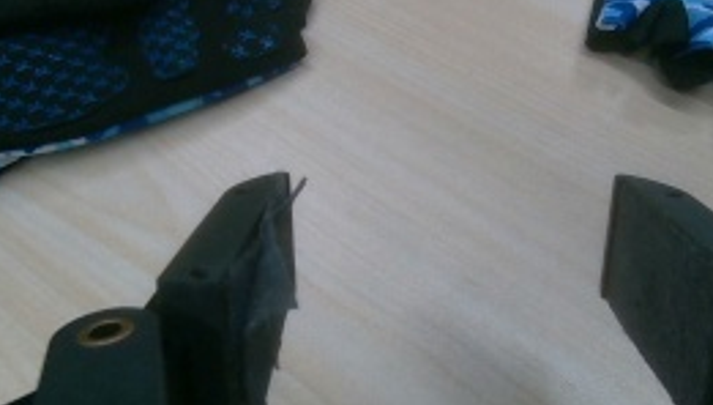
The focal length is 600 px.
Depth-wise, which is further back, point <107, 258> or point <367, 67>? Answer: I'd go with point <367, 67>.
Which lies at the greater depth: point <605, 116> or point <580, 277>? Answer: Point <605, 116> is more distant.
Is point <490, 135> nearer than 41 centimeters to the camera or not? Answer: Yes
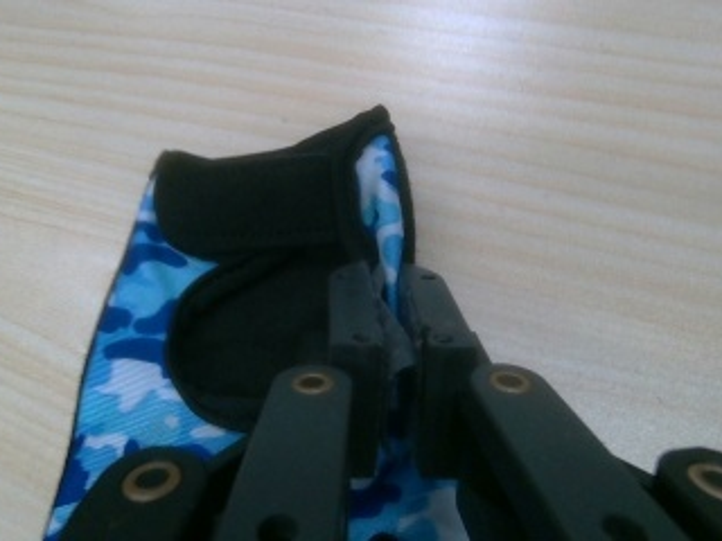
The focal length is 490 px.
Depth-wise, which is further back, point <691, 483> or point <465, 127>? Answer: I'd go with point <465, 127>.
Which lies at the greater depth: point <39, 82> or point <700, 253>? Answer: Point <39, 82> is more distant.
Is point <610, 131> nearer than 10 centimeters to the camera or not? Answer: No
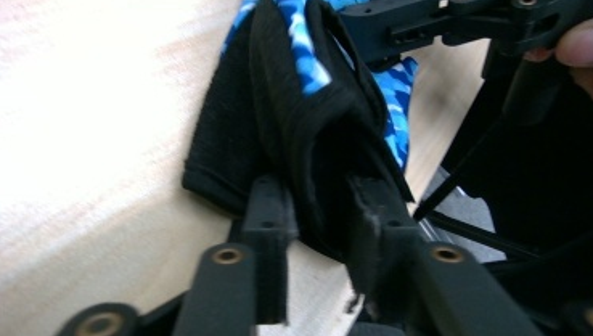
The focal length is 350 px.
Depth-wise, which is further back, point <386, 57> or point <299, 182>? Answer: I'd go with point <386, 57>.
Which lies at the greater depth: point <245, 153> or point <433, 53>? Answer: Point <433, 53> is more distant.
Is point <508, 190> nearer than 90 centimeters to the camera or not? Answer: No
